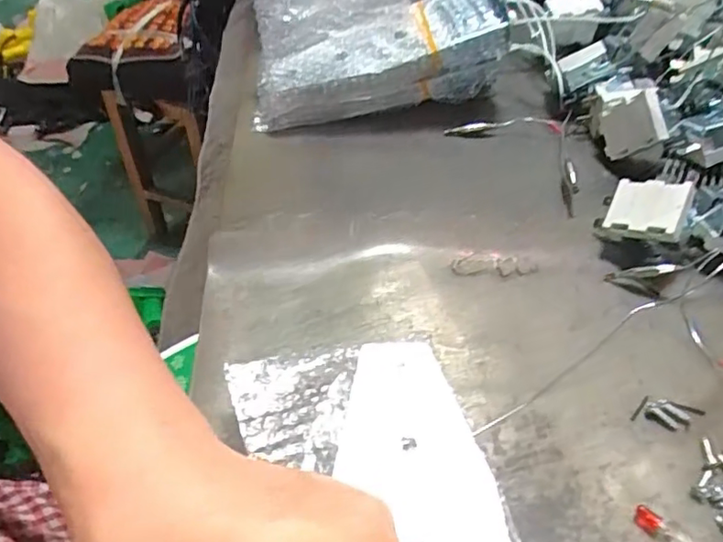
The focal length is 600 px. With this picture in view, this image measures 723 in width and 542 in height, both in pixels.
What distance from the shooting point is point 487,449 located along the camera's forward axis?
0.248m

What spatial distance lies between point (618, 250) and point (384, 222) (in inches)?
4.96

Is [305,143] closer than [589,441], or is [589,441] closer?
[589,441]

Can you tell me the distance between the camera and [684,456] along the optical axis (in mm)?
246

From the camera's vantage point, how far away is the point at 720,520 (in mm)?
228

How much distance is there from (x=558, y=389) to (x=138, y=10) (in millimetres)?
1161

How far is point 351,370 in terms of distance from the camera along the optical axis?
0.254 meters

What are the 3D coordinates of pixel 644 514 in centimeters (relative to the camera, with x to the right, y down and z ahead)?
(10.7, 9.2, 23.0)

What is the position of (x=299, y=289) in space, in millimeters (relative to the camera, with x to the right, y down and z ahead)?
(-31, 9, 298)

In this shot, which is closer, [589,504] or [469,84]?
[589,504]

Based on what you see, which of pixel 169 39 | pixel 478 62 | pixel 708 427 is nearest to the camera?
pixel 708 427

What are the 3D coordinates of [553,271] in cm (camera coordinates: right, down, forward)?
(10.0, 0.0, 31.2)

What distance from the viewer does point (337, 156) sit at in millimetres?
372

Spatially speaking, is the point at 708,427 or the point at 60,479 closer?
the point at 60,479

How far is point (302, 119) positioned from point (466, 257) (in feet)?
0.495

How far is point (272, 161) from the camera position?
36.9cm

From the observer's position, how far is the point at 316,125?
0.389 meters

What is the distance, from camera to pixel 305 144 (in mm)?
385

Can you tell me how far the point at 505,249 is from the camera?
1.046 feet

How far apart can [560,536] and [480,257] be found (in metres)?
0.137

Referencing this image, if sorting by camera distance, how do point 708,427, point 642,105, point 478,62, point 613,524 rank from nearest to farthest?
point 613,524 < point 708,427 < point 642,105 < point 478,62

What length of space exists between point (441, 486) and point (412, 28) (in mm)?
287

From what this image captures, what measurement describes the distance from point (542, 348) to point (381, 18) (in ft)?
0.791
